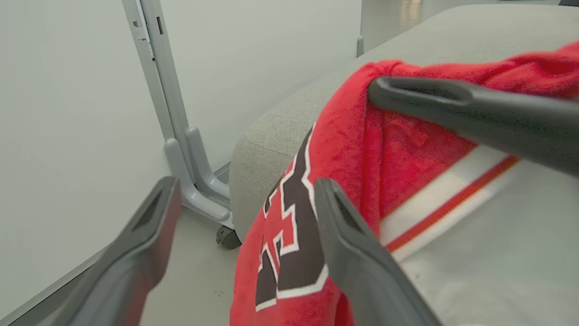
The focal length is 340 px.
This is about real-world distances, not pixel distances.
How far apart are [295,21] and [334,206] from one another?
1.046 m

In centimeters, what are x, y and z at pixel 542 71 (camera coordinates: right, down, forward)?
(7.5, -2.7, 11.1)

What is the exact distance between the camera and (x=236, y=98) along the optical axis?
0.922 meters

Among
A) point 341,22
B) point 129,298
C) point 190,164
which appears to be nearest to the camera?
point 129,298

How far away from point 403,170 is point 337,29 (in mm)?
1239

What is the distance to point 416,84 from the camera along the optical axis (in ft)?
0.391

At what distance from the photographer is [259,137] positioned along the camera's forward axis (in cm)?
54.4

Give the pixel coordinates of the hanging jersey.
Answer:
[291, 318]

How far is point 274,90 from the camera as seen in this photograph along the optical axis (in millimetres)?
1051

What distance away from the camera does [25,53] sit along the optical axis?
0.482 m

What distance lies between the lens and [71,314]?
5.4 centimetres

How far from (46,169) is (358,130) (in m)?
0.625

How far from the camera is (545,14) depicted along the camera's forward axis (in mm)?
897

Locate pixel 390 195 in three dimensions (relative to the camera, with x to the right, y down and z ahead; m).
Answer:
(0.038, 0.012, 0.136)

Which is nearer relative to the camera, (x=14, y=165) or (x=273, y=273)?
(x=273, y=273)

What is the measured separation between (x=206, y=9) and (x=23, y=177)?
20.76 inches

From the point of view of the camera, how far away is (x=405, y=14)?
2772 mm

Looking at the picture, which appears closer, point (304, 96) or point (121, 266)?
point (121, 266)
